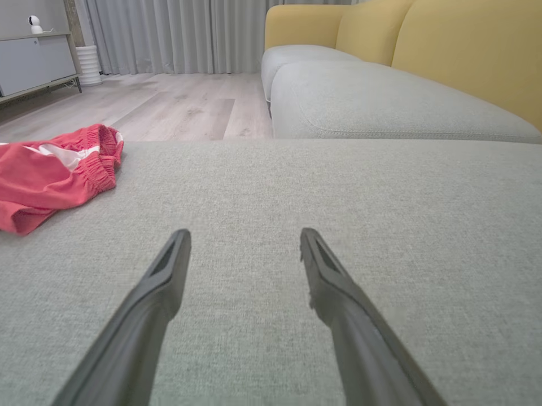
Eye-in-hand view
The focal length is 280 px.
Which of point column 34, row 102 and point column 529, row 170 is the camera farther from? Reply in plain English. Comparing point column 529, row 170 and point column 34, row 102, the more distant object is point column 34, row 102.
Tell me if the curtains at pixel column 176, row 34 is nearer to the camera than 2 m. Yes or no? no
Please tell me the depth of point column 83, row 120 as seen from the camera. Reply in plain English. From where the picture was taken, point column 83, row 120 is about 1.712 m away.
Which is closest to the camera between point column 452, row 382 and point column 108, row 115? Reply in plain English. Between point column 452, row 382 and point column 108, row 115, the one more in the foreground is point column 452, row 382.
Next, the distance between the curtains at pixel column 176, row 34 and point column 529, row 170. Reply in plain English. In the real scene, the curtains at pixel column 176, row 34 and point column 529, row 170 are separated by 3.748 m, point to point.
Say whether point column 408, row 306 is located less than 0.08 m from the camera that shot this. Yes or no? no
